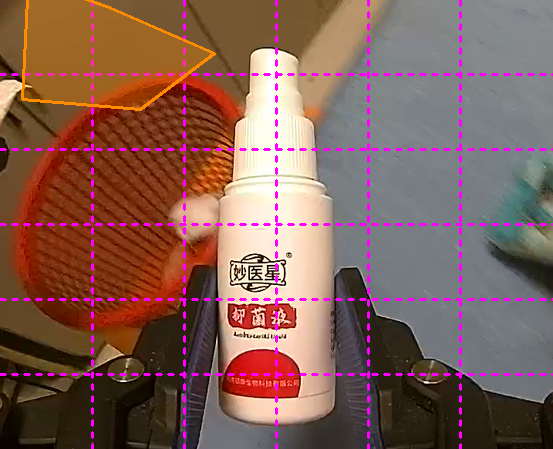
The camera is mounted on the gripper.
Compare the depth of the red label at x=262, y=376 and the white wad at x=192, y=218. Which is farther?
the white wad

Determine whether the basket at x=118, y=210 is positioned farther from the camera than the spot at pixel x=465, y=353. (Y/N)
Y

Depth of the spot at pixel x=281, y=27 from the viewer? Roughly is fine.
118 cm

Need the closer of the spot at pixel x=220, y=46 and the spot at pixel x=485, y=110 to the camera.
the spot at pixel x=485, y=110

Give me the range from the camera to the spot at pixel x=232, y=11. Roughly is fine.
101 cm

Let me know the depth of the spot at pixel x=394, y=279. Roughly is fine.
24 cm

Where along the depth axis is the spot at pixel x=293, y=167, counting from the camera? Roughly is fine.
11 cm

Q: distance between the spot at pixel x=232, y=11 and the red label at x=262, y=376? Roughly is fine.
105 cm

